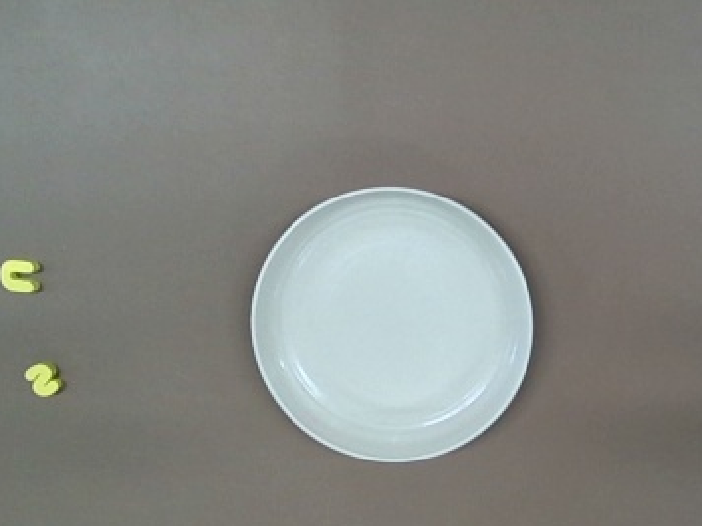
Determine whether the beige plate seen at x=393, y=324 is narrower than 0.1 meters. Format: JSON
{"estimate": false}
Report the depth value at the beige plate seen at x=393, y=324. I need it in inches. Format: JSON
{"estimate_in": 22.0}
